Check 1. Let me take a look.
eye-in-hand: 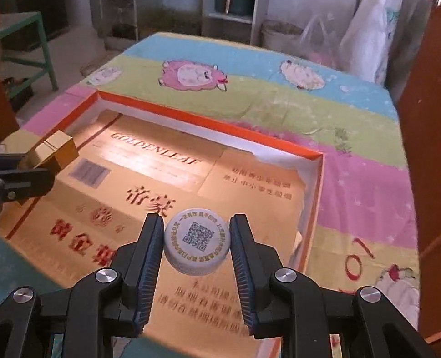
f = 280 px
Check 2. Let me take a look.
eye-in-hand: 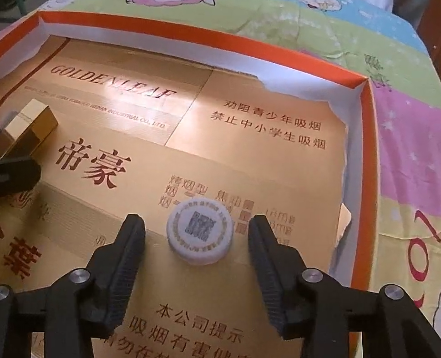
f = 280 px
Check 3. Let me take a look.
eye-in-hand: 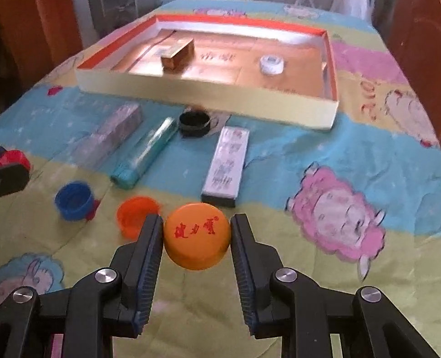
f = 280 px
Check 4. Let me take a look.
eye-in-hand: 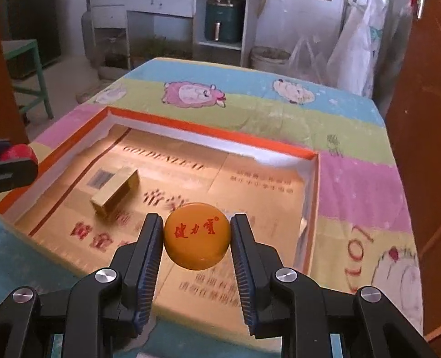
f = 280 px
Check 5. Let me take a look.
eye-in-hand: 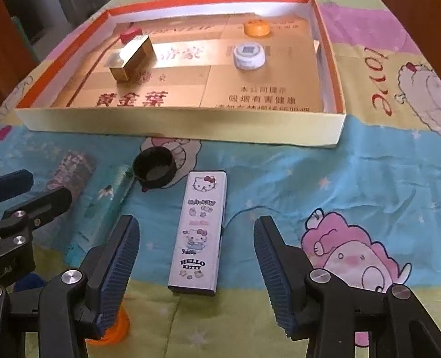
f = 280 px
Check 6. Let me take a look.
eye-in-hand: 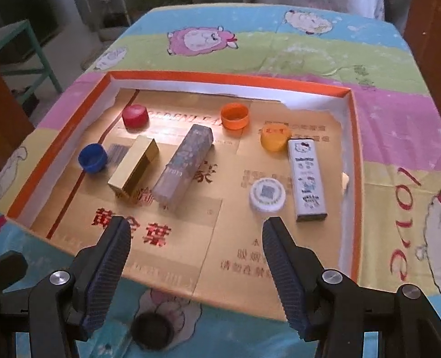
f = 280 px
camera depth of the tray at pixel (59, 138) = 0.267 meters.
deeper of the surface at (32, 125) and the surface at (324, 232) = The surface at (32, 125).
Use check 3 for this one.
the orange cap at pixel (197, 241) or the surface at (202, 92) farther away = The surface at (202, 92).
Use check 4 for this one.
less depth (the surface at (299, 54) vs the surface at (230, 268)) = The surface at (230, 268).
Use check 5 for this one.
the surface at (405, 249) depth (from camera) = 0.144 meters.
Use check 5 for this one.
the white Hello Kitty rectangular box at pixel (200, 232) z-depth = 0.157 meters.
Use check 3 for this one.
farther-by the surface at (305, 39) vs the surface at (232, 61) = 0.052 meters.
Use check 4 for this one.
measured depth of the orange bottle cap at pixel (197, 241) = 0.114 meters.
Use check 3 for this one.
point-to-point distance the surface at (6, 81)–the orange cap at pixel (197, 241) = 0.373 meters.
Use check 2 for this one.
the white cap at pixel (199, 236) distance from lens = 0.118 meters.
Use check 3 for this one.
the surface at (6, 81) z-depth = 0.291 meters.
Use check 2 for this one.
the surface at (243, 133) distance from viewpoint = 0.165 meters.
